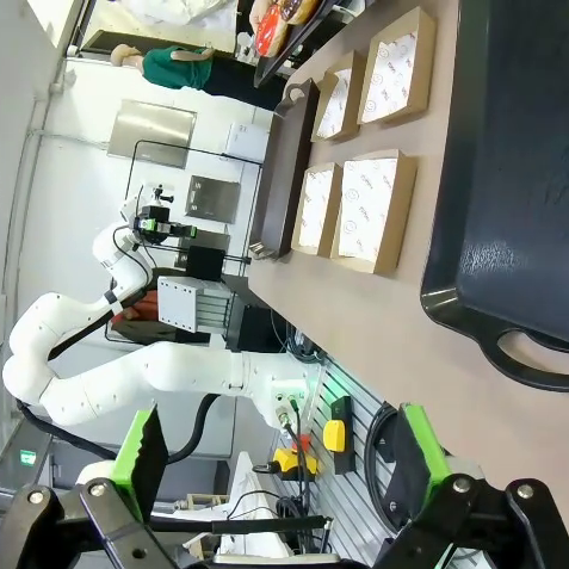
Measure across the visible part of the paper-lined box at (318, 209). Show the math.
Actual size: about 14.8 cm
Endpoints: (310, 253), (327, 164)
Size in pixels = sqrt((327 - 310)^2 + (253 - 164)^2) = 91 px
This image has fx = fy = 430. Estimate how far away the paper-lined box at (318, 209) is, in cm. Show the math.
Distance from the camera = focal length * actual size / size in pixels = 430 * 14.8 / 91 = 69.9 cm
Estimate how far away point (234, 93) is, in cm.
269.1
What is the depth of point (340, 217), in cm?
58.3
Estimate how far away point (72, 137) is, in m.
3.814
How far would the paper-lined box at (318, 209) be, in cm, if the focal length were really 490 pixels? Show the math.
Distance from the camera = focal length * actual size / size in pixels = 490 * 14.8 / 91 = 79.7 cm
